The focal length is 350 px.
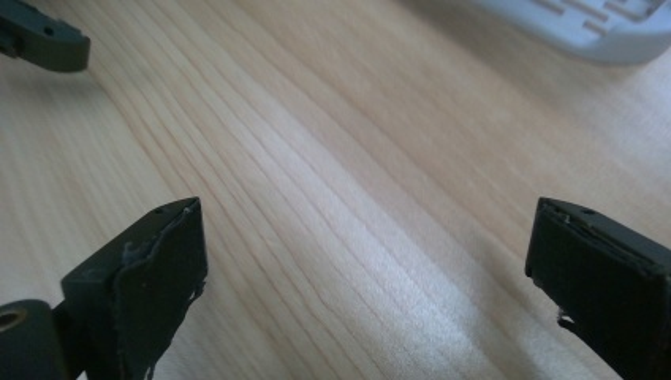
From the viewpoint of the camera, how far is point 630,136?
0.131 meters

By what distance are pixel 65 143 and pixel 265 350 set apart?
12.0cm

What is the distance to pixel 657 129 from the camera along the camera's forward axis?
0.433 ft

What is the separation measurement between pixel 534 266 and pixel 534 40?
11.7cm

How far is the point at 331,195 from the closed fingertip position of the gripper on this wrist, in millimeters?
18

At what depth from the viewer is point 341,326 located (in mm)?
107

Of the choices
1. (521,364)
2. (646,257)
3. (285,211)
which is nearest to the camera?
(646,257)

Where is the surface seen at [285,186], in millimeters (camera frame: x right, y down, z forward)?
(-18, -1, 129)

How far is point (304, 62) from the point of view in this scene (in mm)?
155

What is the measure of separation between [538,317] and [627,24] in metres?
0.126

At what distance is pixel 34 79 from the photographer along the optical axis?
0.519 feet

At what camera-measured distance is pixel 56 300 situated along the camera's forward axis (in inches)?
4.30

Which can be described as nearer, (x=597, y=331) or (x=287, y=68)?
(x=597, y=331)

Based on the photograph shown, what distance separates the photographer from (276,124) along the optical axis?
0.141 m

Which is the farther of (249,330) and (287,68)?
(287,68)

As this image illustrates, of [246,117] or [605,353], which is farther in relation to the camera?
[246,117]

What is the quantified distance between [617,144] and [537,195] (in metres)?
0.041

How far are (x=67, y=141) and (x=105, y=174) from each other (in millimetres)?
27

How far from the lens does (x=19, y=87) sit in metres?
0.157

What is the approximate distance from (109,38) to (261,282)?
0.484 ft

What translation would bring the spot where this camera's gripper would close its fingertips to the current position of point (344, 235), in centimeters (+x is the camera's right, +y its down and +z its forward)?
(-0.6, 0.9, 0.7)

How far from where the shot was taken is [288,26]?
16.6cm

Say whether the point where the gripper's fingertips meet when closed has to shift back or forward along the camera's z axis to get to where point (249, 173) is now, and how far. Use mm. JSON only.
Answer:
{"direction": "forward", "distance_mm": 19}

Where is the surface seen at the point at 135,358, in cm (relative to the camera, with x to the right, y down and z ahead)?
(-3.4, 2.9, 5.9)

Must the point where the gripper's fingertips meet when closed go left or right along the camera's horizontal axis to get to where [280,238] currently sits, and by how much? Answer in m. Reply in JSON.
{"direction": "left", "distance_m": 0.028}

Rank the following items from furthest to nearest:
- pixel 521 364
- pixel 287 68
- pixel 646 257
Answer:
1. pixel 287 68
2. pixel 521 364
3. pixel 646 257

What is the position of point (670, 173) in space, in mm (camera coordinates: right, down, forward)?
(121, -6, 124)
